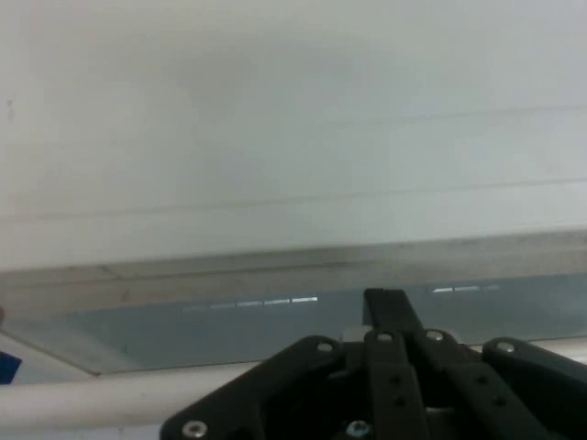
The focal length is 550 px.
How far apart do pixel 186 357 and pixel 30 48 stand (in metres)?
0.277

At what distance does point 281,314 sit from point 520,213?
286 mm

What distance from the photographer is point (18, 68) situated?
0.255 metres

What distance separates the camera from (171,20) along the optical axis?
26.3 centimetres

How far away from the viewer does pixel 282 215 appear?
8.68 inches

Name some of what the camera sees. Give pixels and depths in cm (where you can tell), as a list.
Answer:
- handle bar [92,398]: 20.7 cm
- door glass [184,321]

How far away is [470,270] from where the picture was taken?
24.2 centimetres

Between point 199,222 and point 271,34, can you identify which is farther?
point 271,34

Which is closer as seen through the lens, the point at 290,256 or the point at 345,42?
the point at 290,256

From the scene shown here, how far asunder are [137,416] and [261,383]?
0.353 ft

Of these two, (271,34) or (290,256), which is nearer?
(290,256)

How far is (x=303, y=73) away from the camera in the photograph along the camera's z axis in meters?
0.249

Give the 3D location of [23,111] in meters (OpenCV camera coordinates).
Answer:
(-0.118, -0.047, 0.245)

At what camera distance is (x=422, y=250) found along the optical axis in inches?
8.76

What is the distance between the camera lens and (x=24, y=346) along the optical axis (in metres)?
0.317

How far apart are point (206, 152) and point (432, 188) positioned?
0.094 meters

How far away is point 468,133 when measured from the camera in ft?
0.769

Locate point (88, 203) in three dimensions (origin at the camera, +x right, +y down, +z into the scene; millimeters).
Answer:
(-83, -7, 225)
